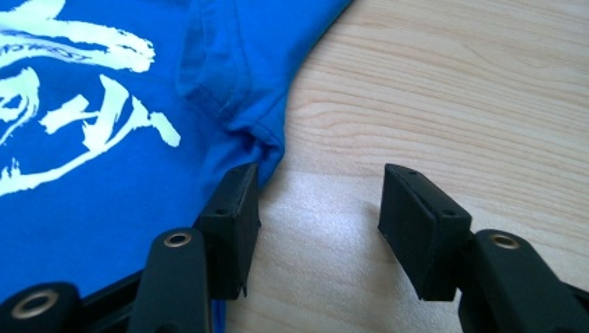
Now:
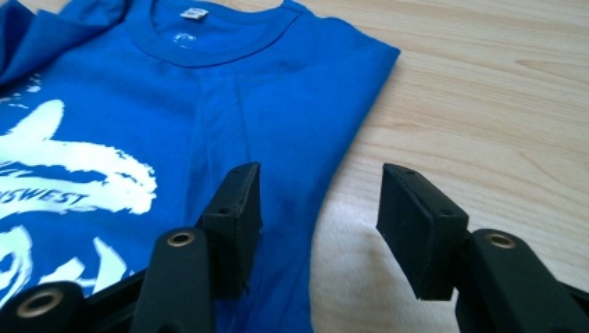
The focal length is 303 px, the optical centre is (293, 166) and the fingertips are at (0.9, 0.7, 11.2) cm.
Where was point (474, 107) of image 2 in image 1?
[431, 15]
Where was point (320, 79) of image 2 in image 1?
out of view
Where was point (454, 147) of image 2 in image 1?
[413, 39]
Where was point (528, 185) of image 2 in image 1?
[469, 65]
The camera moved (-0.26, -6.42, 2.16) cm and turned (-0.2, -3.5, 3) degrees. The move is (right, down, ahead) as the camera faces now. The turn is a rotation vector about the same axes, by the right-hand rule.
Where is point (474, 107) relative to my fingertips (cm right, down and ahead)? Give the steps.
In image 1: (431, 15)
Lens distortion: small
With the camera's turn undone = (431, 15) rotated by (0.2, 3.5, -3) degrees = (446, 1)
Shift in y = 1 - 107 = -106 px
Pixels from centre = 1 - 166 = -165 px
Depth = (focal length * move down - pixels from centre * move ahead) / shift = (303 * (-6.42) - (-165) * 2.16) / (-106) = (-1945.26 - (-356.4)) / (-106) = -1588.86 / (-106) = 15.0 cm
Right of the camera = (x - centre x) * depth / focal length = (474 - 293) * 15.0 / 303 = 9.0 cm
Down from the camera = (y - centre y) * depth / focal length = (107 - 166) * 15.0 / 303 = -2.9 cm
From the fingertips = (right, down, depth) - fingertips = (9.0, -2.9, 15.0) - (0.9, 0.7, 11.2) = (8.1, -3.6, 3.8) cm
If I closed now, would that point be between the fingertips? no
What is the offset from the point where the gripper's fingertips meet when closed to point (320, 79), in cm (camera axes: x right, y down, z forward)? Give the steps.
In image 1: out of view, so can't triangulate
Estimated depth ~ 15.4 cm
Right of the camera = (x - centre x) * depth / focal length = (320 - 293) * 15.4 / 303 = 1.4 cm
Down from the camera = (y - centre y) * depth / focal length = (79 - 166) * 15.4 / 303 = -4.4 cm
From the fingertips = (right, down, depth) - fingertips = (1.4, -4.4, 15.4) - (0.9, 0.7, 11.2) = (0.5, -5.1, 4.2) cm
If I closed now, would that point be between the fingertips? no
